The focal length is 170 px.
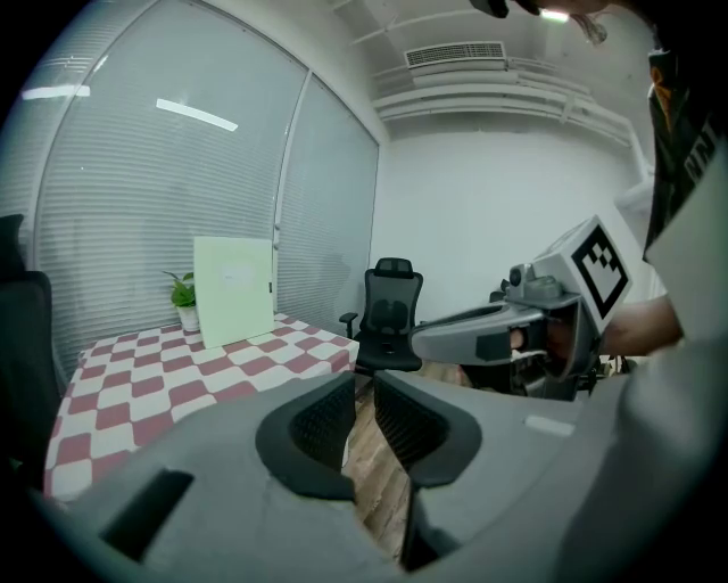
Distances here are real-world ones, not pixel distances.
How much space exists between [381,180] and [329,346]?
1.929 m

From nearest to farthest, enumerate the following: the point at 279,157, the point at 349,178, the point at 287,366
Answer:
the point at 287,366 → the point at 279,157 → the point at 349,178

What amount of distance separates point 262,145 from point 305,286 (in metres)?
0.891

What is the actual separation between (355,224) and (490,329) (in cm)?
159.9

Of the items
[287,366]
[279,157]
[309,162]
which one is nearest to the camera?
[287,366]

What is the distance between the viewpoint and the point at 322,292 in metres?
1.299

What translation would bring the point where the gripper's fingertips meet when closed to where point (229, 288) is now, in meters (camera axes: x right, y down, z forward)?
(-0.414, -0.056, 0.325)

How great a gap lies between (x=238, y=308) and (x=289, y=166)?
88.0 centimetres

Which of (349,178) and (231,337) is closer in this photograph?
(231,337)

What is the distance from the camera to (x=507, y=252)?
54.19 inches

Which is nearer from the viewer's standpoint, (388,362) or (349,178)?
(388,362)

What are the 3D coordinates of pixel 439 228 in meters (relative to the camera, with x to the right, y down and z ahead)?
(0.758, -0.624, 1.614)

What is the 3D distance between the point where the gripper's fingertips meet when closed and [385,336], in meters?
1.392

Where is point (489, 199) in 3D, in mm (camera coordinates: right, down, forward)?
(1264, -913, 1403)

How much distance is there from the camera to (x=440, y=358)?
4.23 inches

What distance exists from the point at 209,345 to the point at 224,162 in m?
0.782

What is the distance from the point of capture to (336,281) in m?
1.426

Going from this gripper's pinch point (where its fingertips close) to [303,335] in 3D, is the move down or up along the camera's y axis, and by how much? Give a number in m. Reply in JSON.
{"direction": "down", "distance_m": 0.111}

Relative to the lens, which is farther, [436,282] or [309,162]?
[436,282]

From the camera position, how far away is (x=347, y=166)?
4.256 ft

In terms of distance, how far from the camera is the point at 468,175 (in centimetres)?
145.8

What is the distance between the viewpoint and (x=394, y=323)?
4.938ft

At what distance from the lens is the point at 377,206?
1.810 m

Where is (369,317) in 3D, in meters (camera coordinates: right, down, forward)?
(0.036, 0.251, 1.547)

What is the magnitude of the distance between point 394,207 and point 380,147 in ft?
2.641

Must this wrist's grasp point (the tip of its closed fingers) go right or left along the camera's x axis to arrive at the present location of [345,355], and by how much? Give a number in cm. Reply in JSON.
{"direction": "left", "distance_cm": 6.9}

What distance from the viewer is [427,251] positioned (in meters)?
1.676
